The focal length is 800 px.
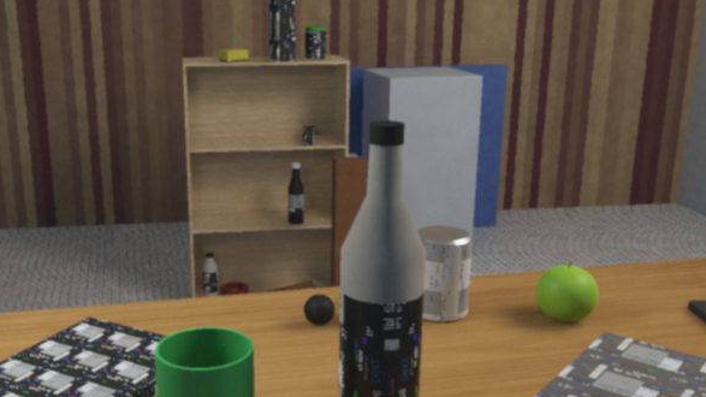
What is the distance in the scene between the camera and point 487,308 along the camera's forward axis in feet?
3.556

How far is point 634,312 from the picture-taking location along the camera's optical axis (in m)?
1.085

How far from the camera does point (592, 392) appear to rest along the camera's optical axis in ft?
2.735

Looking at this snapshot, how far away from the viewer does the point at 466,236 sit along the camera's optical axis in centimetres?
102.5

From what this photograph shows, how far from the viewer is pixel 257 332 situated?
3.245 feet

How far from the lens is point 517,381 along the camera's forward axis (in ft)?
2.903

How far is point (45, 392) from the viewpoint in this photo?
0.769m

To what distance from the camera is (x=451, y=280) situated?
1015 mm

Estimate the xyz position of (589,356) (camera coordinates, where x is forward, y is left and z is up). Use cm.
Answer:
(91.5, -26.4, -17.7)

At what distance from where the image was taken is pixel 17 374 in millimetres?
803

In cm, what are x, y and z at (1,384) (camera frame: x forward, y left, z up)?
(78.3, 35.4, -18.8)

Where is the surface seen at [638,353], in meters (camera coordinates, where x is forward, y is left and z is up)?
(0.928, -0.320, -0.175)
